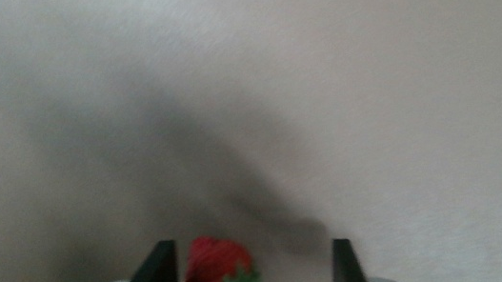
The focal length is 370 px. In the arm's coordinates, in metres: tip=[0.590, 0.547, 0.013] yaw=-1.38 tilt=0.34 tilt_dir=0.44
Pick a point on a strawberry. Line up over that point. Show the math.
Strawberry: at (222, 279)
Going straight down, the gripper lands at: (257, 251)
Error right in the picture: about -0.012 m
Error up in the picture: about -0.010 m
Picture right, in the arm's axes = (cos(yaw), sin(yaw)) = (cos(-1.38), sin(-1.38)) = (0.190, -0.982)
Picture up, in the arm's axes = (-sin(yaw), cos(yaw)) = (0.982, 0.190)
Move = error right * picture right + error up * picture up = -0.012 * (0.190, -0.982) + (-0.010) * (0.982, 0.190) = (-0.012, 0.010) m
Goal = tip + move = (0.590, 0.547) + (-0.012, 0.010) = (0.578, 0.557) m
Distance to move = sqrt((-0.012)^2 + 0.010^2) = 0.016 m
Lined up before the move (within 0.02 m)? 0.016 < 0.02, so yes
